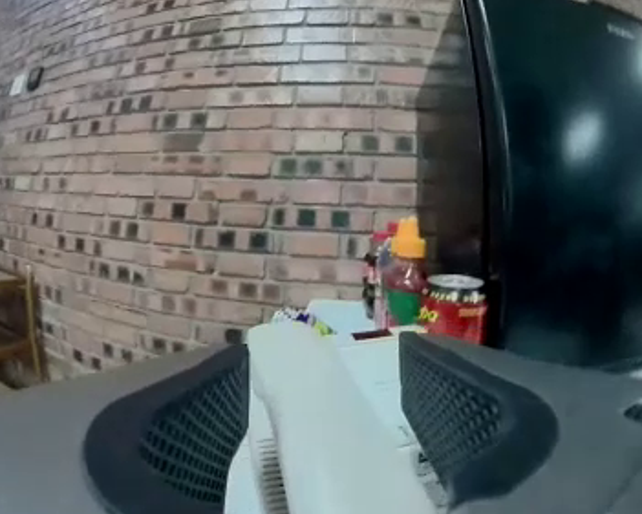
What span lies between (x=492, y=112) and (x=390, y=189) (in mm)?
384

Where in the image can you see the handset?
(331, 478)

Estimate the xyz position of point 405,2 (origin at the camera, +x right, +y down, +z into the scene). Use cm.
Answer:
(23.9, -70.0, 55.3)

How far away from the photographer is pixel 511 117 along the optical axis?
216 millimetres

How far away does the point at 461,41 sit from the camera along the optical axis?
262 millimetres

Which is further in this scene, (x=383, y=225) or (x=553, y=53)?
(x=383, y=225)

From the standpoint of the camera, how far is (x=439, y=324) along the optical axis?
24.6 cm

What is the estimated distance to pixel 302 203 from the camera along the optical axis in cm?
63.0

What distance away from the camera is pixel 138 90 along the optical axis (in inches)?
24.86

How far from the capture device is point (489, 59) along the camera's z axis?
0.711 feet

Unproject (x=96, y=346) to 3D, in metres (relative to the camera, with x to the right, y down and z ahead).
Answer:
(-0.683, 0.299, 0.716)

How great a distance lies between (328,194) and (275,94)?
0.294m

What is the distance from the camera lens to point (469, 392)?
6.7cm

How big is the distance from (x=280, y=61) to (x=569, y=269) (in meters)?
0.736

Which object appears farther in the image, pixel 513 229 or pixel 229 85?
pixel 229 85

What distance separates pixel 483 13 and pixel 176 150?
71.3 cm

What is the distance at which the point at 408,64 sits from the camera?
0.575 m
